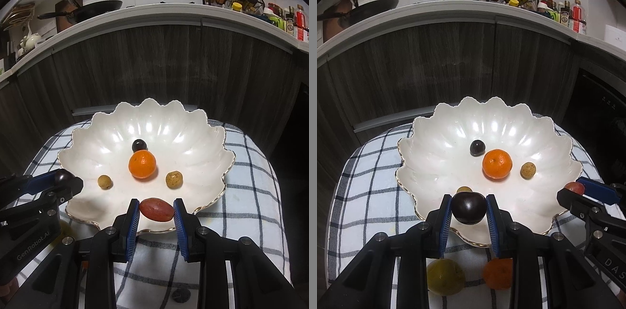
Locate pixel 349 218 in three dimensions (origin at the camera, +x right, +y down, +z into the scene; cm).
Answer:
(-21.1, 10.7, 16.7)

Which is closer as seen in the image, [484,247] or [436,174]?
[484,247]

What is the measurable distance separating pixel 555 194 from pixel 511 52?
479mm

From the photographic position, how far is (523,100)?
573 mm

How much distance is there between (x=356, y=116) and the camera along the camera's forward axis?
1.415 feet

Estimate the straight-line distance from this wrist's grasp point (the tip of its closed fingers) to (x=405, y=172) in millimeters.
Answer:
100

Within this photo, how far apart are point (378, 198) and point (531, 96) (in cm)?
64.0

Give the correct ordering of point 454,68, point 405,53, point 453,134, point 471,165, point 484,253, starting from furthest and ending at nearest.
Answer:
1. point 454,68
2. point 405,53
3. point 453,134
4. point 471,165
5. point 484,253

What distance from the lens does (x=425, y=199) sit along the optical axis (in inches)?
6.76

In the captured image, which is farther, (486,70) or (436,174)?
(486,70)

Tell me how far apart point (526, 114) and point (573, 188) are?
0.679ft

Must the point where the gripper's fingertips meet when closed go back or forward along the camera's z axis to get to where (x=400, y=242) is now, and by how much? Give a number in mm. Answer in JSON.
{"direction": "back", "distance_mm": 65}

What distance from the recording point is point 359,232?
0.156 meters

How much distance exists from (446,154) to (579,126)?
62.4 cm

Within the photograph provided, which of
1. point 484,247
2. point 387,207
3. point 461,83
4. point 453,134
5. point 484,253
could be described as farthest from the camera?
point 461,83

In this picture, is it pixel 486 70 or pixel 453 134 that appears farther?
pixel 486 70

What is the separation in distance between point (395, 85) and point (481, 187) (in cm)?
44.3

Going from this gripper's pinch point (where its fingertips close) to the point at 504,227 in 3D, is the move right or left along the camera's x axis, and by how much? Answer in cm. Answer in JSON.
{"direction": "right", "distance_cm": 2.2}

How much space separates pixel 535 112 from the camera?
2.069 ft

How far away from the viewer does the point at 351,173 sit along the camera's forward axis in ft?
0.763

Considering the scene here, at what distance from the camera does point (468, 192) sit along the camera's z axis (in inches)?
4.46

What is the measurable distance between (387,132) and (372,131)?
26.2 centimetres

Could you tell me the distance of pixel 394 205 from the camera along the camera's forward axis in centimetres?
19.9

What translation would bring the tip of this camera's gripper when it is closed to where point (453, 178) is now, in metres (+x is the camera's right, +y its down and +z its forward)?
(-0.026, -0.002, 0.107)

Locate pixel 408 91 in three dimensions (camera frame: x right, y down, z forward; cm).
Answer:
(-21.7, -22.1, 44.5)

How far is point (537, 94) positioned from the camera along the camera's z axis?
0.560 meters

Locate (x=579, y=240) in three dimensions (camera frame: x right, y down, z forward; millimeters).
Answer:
(173, 134, 153)
